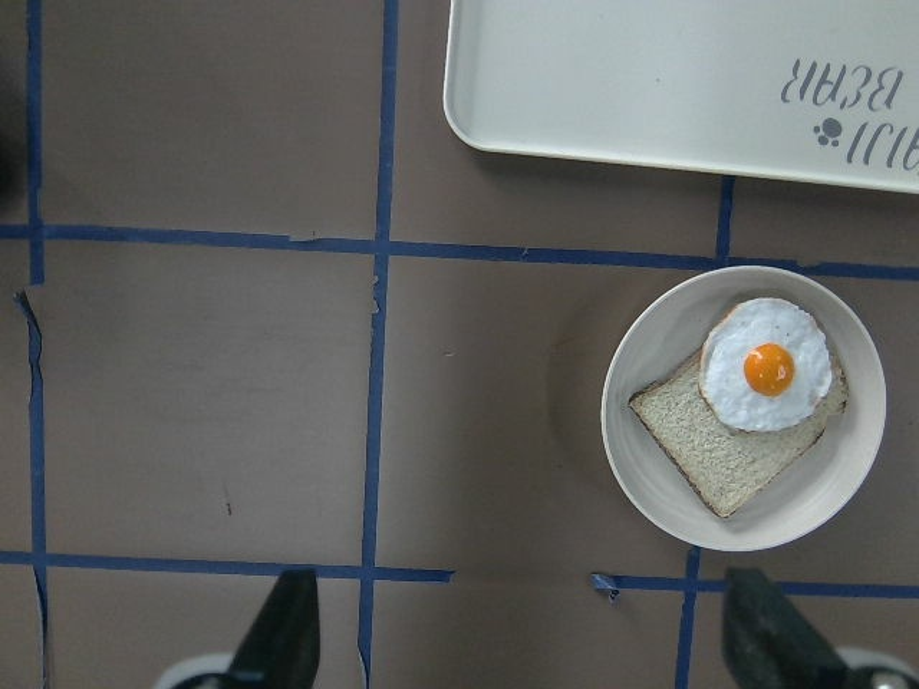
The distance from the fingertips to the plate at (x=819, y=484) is 15.8 inches.
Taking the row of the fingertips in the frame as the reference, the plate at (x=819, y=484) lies above it.
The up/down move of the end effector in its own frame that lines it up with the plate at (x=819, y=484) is 3.0 inches down.
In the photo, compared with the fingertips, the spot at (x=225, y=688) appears lower.
